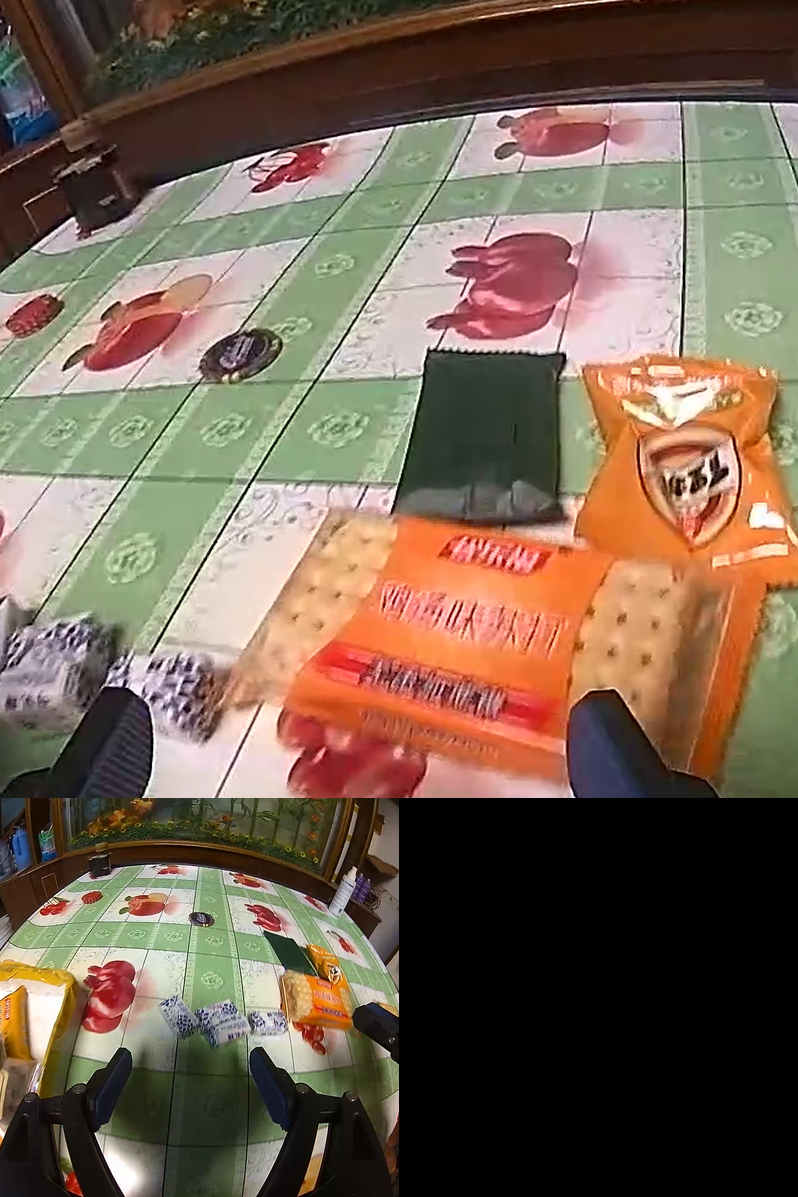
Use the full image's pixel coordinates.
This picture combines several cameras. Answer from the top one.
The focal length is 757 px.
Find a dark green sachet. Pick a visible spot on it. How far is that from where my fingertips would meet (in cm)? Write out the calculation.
Where the fingertips would meet: pixel (360, 711), depth ≈ 12.9 cm
Dark green sachet: pixel (483, 439), depth ≈ 23.7 cm
Ahead = object depth − fingertip depth = 23.7 − 12.9 = 10.8 cm
Right of the fingertips ≈ 4.0 cm
Down from the fingertips ≈ -5.7 cm
Distance = √(ahead² + right² + down²) = √(10.8² + 4.0² + (-5.7)²) = 12.9 cm
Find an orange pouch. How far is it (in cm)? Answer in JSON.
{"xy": [685, 463], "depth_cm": 19.2}
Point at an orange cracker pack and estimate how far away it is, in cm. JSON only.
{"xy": [496, 642], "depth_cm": 16.5}
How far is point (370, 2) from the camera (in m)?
1.020
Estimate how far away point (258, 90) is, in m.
1.135
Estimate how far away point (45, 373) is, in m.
0.396
